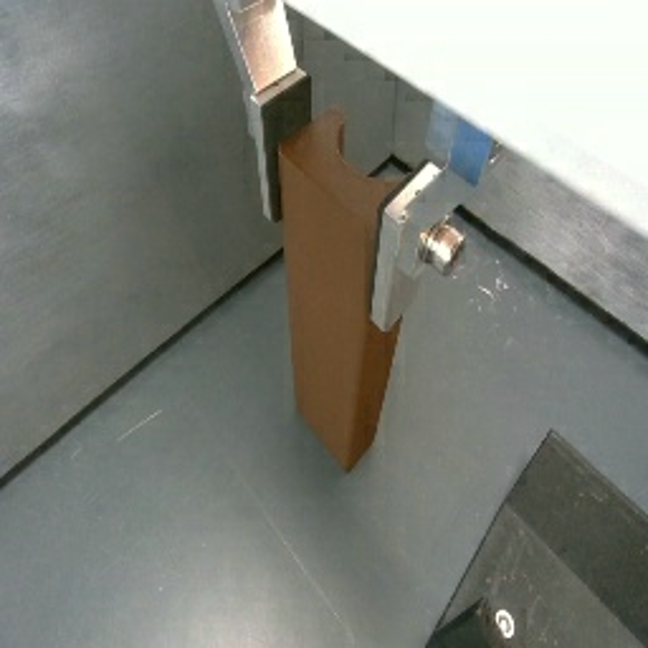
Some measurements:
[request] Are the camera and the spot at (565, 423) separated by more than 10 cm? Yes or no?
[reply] Yes
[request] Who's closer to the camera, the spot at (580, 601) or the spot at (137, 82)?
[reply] spot at (580, 601)
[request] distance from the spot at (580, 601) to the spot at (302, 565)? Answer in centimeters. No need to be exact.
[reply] 15
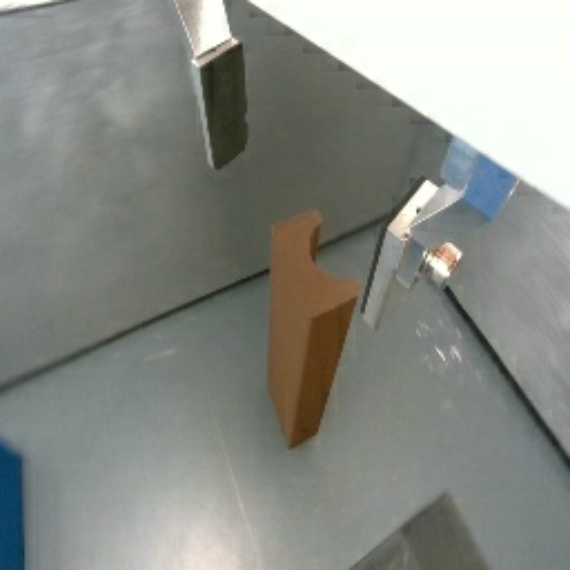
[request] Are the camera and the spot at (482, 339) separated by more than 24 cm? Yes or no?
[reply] Yes
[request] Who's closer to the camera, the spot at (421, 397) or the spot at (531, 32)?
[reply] spot at (531, 32)
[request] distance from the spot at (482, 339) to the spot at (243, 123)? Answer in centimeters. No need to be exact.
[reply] 30
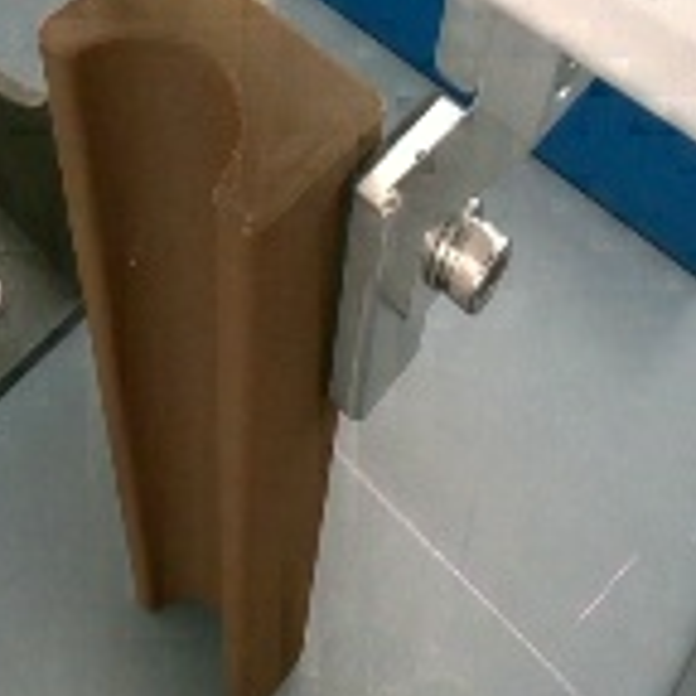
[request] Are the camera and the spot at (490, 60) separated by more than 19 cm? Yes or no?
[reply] No
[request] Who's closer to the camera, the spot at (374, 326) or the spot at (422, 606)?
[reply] spot at (374, 326)
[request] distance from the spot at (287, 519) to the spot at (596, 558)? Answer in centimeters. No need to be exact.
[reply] 14
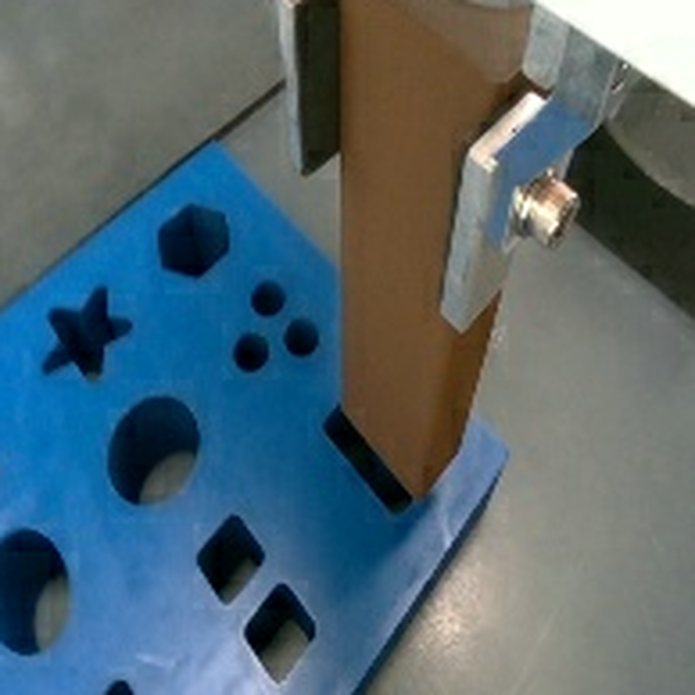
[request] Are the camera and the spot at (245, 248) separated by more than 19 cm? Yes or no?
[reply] Yes
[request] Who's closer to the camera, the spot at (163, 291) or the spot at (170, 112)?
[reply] spot at (163, 291)
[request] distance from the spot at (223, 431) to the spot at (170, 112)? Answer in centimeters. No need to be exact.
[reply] 21
